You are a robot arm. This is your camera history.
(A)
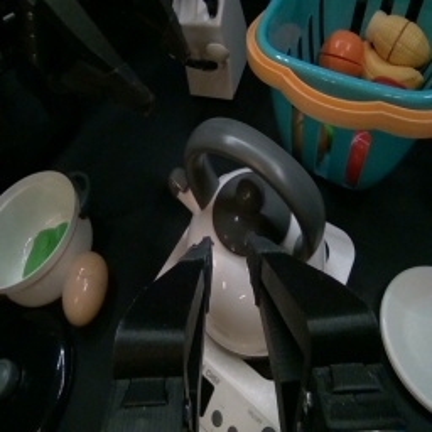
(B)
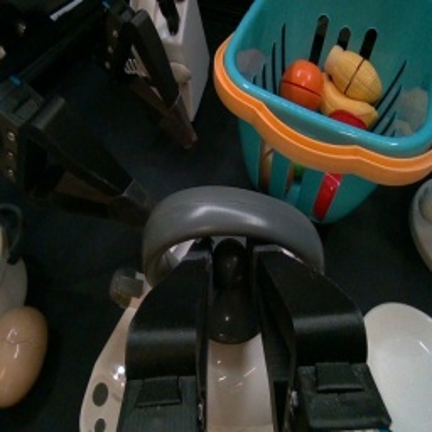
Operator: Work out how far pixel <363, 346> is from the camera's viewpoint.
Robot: From the viewpoint of this photo, pixel <363, 346> is 7.2 cm away.
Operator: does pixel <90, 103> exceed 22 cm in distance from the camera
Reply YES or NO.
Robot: YES
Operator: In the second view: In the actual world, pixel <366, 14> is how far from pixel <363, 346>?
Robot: From pixel <366, 14> to pixel <363, 346> it is 36.4 cm.
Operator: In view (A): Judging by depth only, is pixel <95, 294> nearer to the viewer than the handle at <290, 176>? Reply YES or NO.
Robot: NO
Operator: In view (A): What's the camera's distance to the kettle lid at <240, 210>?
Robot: Measured from the camera, the kettle lid at <240, 210> is 18.5 cm away.
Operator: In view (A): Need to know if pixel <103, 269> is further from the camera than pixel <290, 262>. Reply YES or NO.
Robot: YES
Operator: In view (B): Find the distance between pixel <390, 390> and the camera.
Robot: Measured from the camera, pixel <390, 390> is 22.0 cm away.
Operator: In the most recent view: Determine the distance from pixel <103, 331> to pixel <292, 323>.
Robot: In the real scene, pixel <103, 331> and pixel <292, 323> are separated by 23.5 cm, point to point.
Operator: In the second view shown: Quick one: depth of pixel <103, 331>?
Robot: Along the camera's viewing axis, pixel <103, 331> is 25.8 cm out.
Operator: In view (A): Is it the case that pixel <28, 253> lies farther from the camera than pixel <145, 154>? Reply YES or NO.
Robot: NO
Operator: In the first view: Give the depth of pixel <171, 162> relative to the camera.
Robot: The distance between the lens and pixel <171, 162> is 38.3 cm.
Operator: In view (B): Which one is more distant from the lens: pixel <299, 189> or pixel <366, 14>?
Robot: Comparing how far pixel <299, 189> and pixel <366, 14> are from the camera, the farther is pixel <366, 14>.
